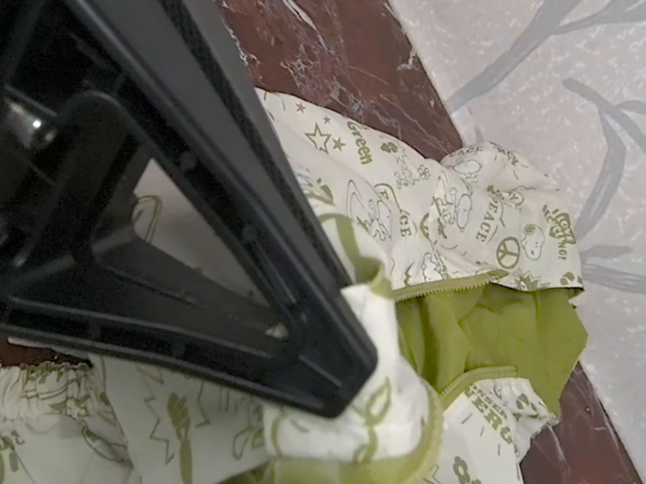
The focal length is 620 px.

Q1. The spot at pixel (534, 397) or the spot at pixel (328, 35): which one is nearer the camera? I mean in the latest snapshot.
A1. Going with the spot at pixel (534, 397).

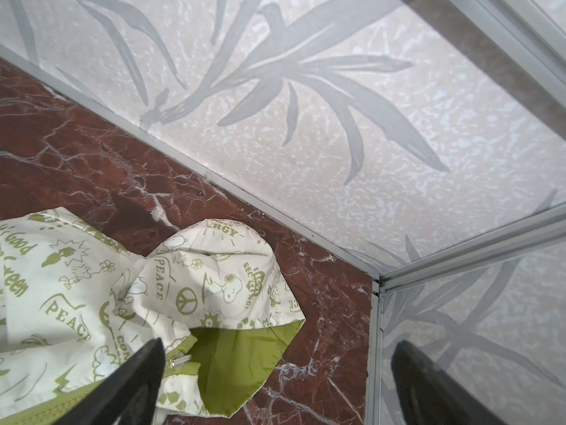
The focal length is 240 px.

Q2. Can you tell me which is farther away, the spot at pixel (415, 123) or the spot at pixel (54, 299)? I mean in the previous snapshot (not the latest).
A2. the spot at pixel (415, 123)

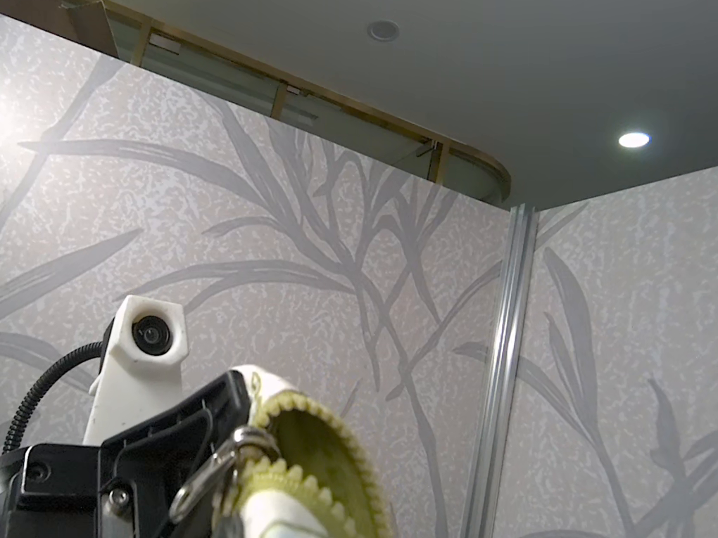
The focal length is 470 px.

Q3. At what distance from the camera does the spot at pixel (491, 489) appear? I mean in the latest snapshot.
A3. Looks like 33.3 inches.

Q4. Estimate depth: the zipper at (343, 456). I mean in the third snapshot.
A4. Close to 4.5 inches.

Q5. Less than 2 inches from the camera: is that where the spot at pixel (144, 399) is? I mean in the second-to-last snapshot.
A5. No

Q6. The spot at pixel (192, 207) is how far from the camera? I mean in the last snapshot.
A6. About 26.9 inches.

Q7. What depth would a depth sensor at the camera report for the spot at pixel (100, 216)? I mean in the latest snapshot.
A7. 24.4 inches or so.

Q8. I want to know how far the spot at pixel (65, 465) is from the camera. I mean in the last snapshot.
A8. 6.0 inches or so.

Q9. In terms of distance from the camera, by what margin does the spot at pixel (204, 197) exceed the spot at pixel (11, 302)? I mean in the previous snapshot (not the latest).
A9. Looks like 9.3 inches.

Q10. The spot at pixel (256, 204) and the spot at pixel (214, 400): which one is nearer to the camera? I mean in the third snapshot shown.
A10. I'd say the spot at pixel (214, 400).

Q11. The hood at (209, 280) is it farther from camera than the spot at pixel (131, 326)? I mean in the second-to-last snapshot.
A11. Yes

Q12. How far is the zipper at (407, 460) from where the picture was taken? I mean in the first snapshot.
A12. I'd say 4.7 inches.

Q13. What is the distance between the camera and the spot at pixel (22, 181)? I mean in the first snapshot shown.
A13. About 4.3 inches from the camera.

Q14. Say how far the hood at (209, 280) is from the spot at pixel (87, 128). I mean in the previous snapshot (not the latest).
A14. ~12.9 inches

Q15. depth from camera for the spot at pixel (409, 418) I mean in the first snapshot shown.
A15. It's roughly 4.7 inches from the lens.

